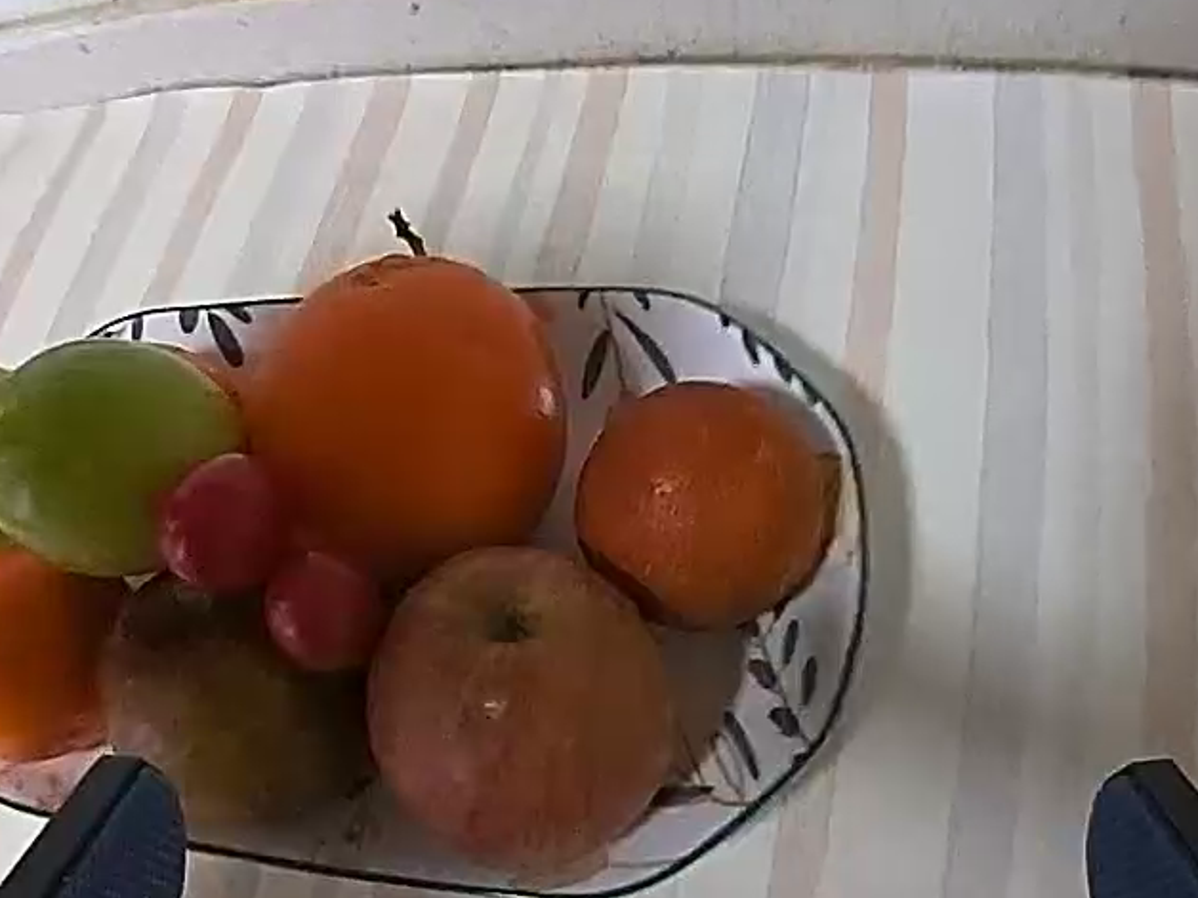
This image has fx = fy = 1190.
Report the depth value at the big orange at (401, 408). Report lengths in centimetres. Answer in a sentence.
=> The big orange at (401, 408) has a depth from the camera of 24.7 centimetres.
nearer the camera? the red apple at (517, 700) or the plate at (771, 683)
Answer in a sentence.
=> Comparing how far the red apple at (517, 700) and the plate at (771, 683) are from the camera, the nearer is the red apple.
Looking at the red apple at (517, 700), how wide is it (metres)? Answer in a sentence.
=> For the red apple at (517, 700), the width is 0.065 metres.
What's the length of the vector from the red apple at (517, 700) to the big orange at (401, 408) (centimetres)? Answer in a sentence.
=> A string stretched from the red apple at (517, 700) to the big orange at (401, 408) would measure 6.8 centimetres.
